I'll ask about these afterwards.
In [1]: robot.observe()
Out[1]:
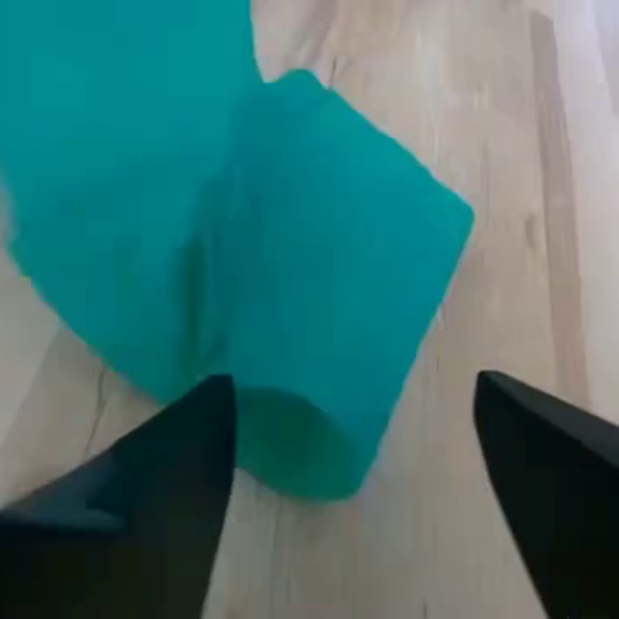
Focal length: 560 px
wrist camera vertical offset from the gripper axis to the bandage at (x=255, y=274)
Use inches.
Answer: 0.6in up
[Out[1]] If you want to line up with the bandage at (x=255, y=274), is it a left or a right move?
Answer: left
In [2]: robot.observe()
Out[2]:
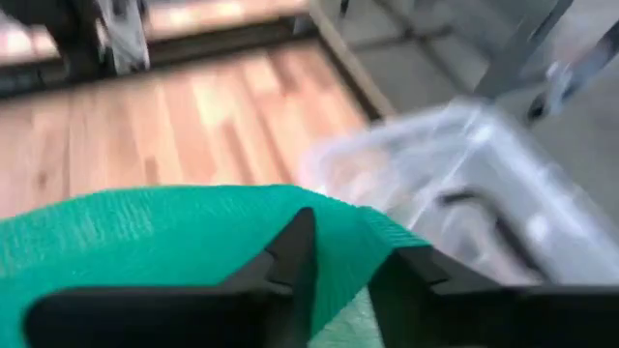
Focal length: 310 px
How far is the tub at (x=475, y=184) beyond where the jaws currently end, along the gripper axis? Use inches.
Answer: about 5.9in
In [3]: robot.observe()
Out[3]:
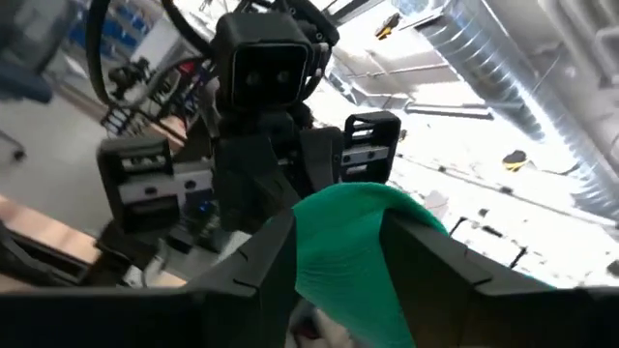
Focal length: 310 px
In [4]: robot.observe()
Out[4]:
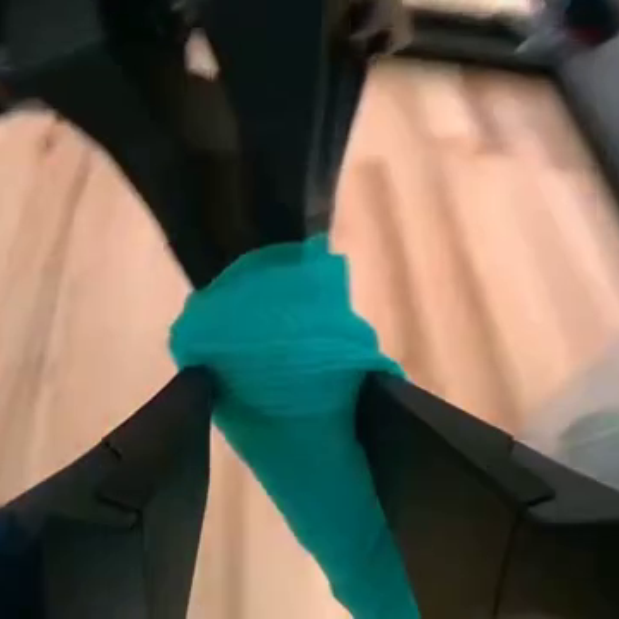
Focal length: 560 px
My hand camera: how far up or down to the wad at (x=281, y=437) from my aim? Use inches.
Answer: 0.2in down
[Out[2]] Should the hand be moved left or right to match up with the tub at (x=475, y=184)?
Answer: right
